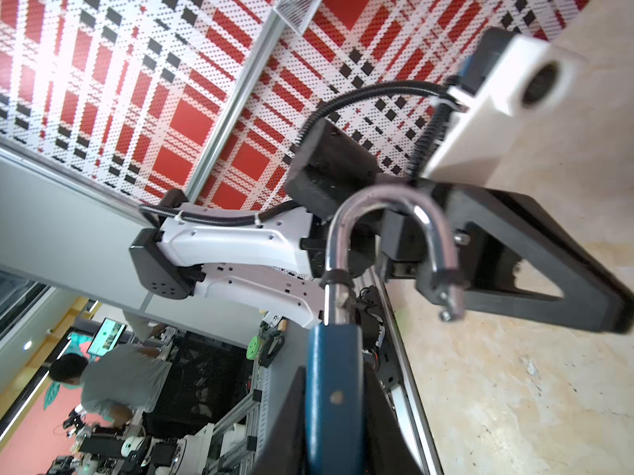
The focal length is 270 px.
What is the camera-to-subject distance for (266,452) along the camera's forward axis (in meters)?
0.065

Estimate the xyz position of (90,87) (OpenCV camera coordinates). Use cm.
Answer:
(-44.0, -27.6, 53.6)

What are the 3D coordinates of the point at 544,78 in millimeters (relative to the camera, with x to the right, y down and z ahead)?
(114, -74, 126)

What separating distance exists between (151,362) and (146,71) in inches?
87.79

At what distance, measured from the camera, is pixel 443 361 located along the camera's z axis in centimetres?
39.0

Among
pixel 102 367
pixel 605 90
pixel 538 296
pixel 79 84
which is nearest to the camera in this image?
pixel 538 296

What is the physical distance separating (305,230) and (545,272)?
0.215 metres

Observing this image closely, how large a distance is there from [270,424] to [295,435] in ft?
2.446

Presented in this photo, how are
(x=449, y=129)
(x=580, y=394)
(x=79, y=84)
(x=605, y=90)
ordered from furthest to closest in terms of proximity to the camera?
(x=79, y=84), (x=605, y=90), (x=580, y=394), (x=449, y=129)

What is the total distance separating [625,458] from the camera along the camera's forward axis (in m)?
0.220

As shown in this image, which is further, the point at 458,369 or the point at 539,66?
the point at 458,369

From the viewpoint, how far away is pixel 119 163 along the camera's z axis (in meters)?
0.628

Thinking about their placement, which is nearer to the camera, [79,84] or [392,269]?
[392,269]

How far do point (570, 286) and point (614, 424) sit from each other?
0.840 feet

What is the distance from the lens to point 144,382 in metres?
2.051

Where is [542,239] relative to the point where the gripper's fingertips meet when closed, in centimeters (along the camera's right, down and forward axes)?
(9.8, -4.8, 2.0)

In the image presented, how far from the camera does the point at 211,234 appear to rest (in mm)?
316

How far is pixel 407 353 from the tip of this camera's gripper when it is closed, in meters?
0.406

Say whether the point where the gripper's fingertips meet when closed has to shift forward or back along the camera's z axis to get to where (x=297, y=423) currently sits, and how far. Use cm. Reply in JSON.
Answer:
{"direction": "back", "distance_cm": 2.3}

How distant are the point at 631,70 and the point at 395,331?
0.489 meters

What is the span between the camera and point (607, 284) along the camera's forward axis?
10.0 cm

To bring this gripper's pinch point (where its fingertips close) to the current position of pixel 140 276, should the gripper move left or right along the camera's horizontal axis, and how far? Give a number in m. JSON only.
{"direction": "left", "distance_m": 0.225}

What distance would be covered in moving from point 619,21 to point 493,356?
0.506 metres

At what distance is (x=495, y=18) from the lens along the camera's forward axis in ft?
1.622

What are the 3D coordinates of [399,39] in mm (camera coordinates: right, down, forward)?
(163, -365, 510)

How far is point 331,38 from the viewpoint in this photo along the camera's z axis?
505 mm

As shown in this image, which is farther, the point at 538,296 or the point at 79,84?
the point at 79,84
